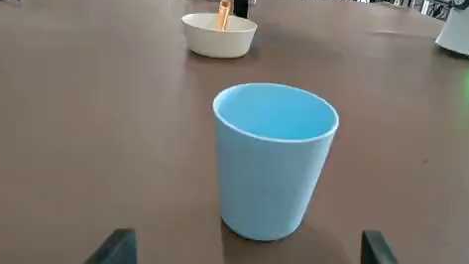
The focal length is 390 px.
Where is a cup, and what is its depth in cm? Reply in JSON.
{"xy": [272, 161], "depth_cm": 20.7}
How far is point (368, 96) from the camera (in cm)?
52.3
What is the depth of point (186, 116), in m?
0.399
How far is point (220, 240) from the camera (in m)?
0.245
